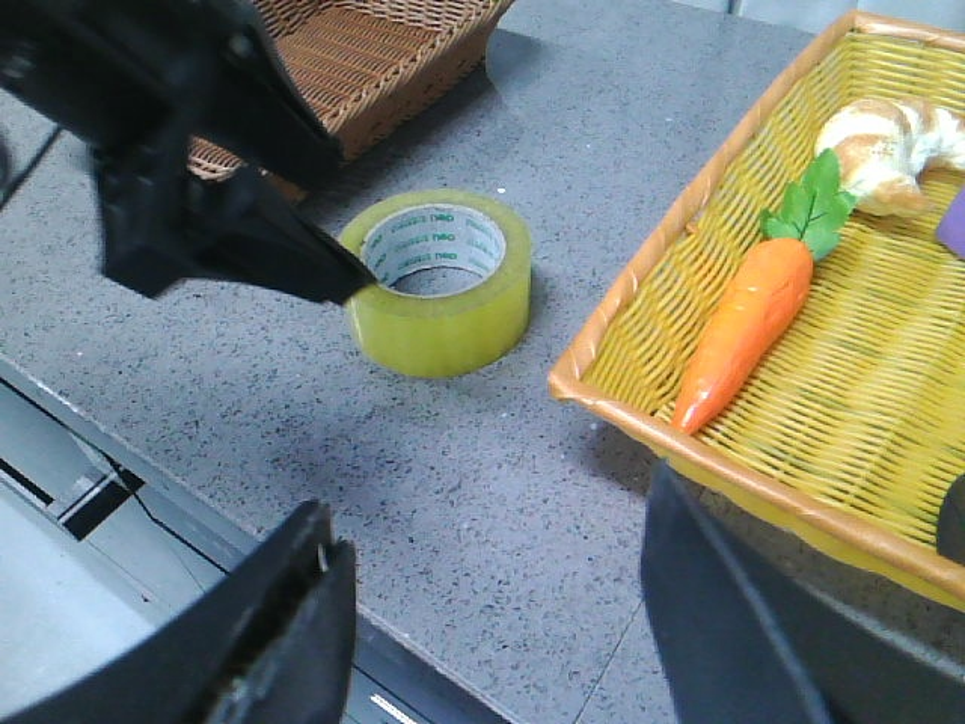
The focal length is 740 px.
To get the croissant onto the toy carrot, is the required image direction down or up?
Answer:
down
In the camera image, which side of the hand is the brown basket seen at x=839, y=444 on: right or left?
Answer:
right
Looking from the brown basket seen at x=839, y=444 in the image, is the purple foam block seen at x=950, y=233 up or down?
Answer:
up
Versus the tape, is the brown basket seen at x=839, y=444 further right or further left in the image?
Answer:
right
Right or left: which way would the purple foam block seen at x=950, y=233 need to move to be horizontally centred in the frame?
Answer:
left
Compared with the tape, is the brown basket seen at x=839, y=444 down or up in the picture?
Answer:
down
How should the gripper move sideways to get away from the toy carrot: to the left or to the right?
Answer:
left
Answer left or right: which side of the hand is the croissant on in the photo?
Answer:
right
